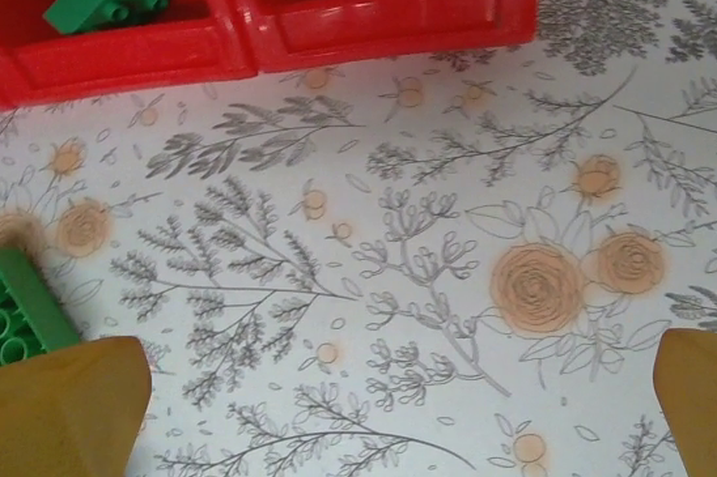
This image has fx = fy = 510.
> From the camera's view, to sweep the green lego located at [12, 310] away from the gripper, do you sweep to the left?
yes
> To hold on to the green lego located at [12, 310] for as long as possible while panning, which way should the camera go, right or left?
left
